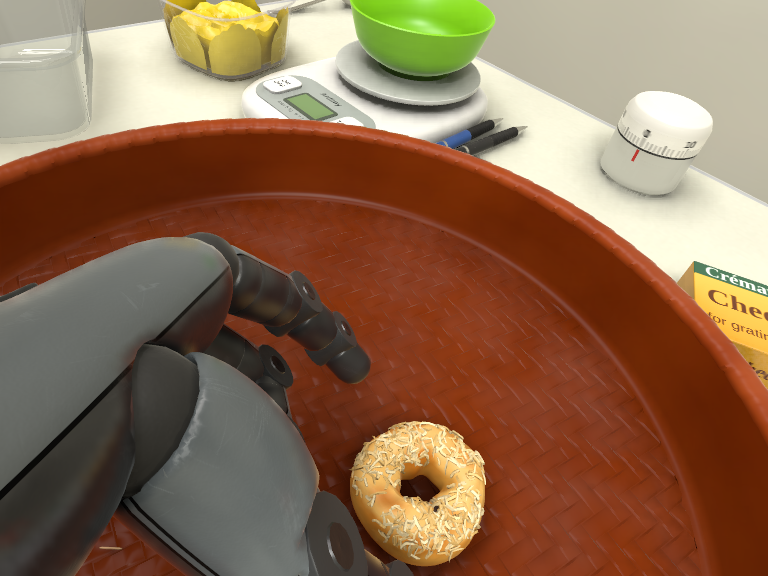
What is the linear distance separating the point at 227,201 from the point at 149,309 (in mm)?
253

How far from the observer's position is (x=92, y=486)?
0.207 feet

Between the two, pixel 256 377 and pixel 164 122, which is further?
pixel 164 122

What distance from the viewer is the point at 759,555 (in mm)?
189

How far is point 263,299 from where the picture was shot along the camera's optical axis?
0.150 m

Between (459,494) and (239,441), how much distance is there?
12.9 cm

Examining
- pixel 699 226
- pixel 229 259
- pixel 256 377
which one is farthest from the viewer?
pixel 699 226

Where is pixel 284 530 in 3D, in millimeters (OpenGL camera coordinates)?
(-17, -42, -88)

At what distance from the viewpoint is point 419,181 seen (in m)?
0.328

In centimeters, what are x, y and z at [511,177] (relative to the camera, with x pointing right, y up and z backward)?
(7.7, 6.6, -30.4)

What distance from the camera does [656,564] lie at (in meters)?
0.203

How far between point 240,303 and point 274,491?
6.8 cm

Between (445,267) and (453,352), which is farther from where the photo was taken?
(445,267)

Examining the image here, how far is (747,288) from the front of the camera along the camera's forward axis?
287mm

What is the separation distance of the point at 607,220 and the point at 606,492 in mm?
212

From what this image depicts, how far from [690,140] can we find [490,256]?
178 mm

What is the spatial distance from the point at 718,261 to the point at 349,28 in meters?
0.437

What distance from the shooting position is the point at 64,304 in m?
0.077

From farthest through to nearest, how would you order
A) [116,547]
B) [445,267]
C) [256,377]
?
[445,267]
[116,547]
[256,377]

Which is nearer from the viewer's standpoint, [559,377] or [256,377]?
[256,377]

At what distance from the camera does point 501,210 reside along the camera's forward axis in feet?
1.025

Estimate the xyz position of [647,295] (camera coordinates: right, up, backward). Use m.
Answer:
(0.135, -0.004, -0.260)

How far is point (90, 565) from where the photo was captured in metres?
0.180
